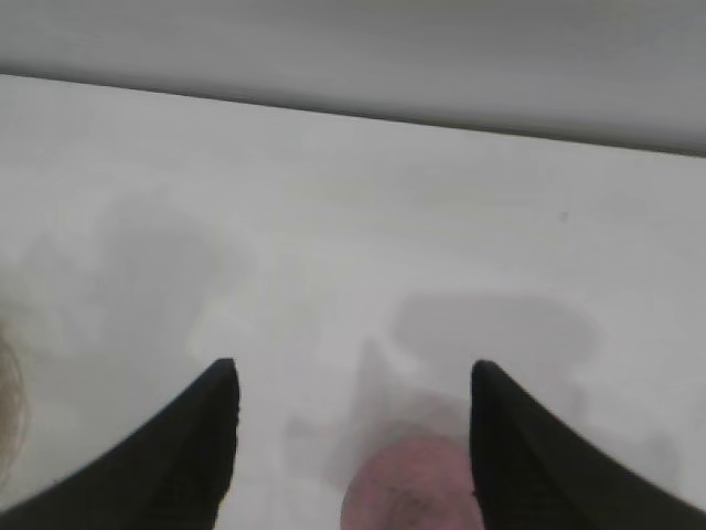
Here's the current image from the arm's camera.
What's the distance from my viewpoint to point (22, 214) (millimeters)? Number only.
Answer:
360
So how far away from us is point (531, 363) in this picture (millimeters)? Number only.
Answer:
262
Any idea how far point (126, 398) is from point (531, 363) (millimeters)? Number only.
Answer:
212
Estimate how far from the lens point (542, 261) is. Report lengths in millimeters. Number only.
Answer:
272
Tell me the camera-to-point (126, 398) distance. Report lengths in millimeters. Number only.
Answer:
309
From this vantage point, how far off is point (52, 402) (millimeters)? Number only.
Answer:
319
